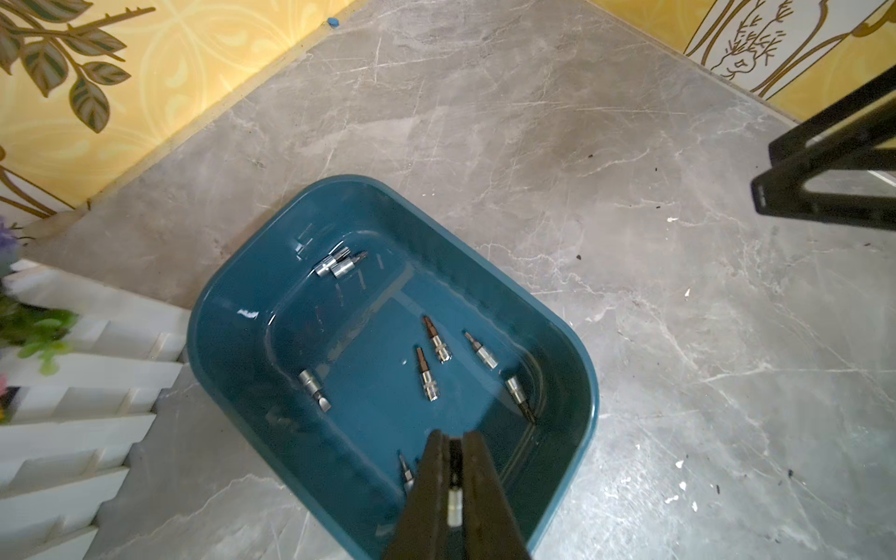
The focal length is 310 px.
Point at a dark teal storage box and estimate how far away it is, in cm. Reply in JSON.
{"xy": [278, 319], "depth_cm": 25.6}
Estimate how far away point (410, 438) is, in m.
0.233
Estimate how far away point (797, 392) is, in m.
0.250
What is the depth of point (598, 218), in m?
0.296
